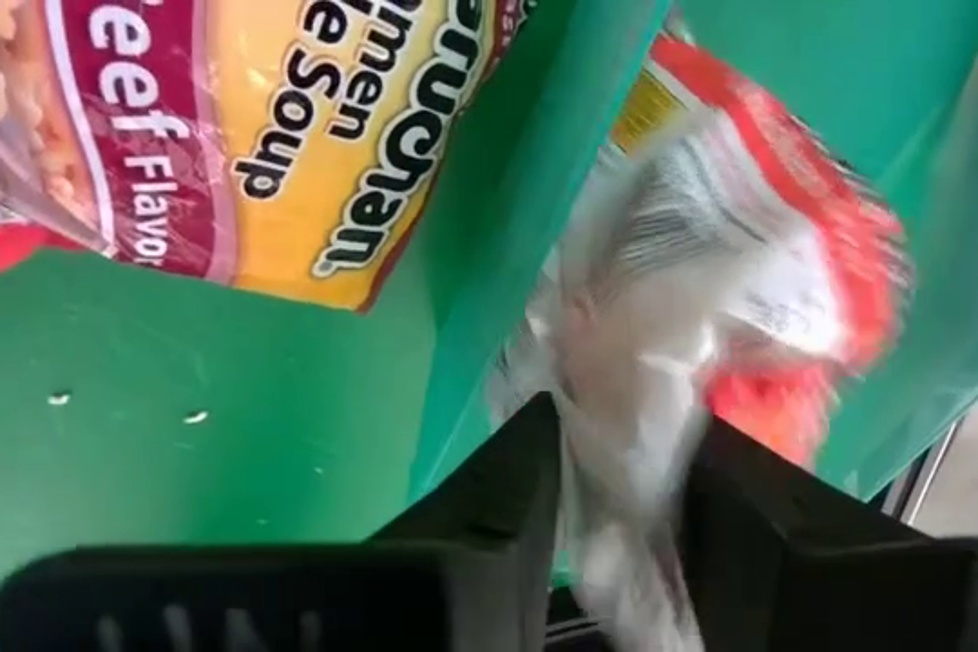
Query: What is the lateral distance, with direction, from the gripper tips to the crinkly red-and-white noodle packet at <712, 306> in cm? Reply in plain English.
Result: 1.1cm right to line up with the crinkly red-and-white noodle packet at <712, 306>.
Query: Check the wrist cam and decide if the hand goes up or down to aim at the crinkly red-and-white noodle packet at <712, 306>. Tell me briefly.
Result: In the picture, up.
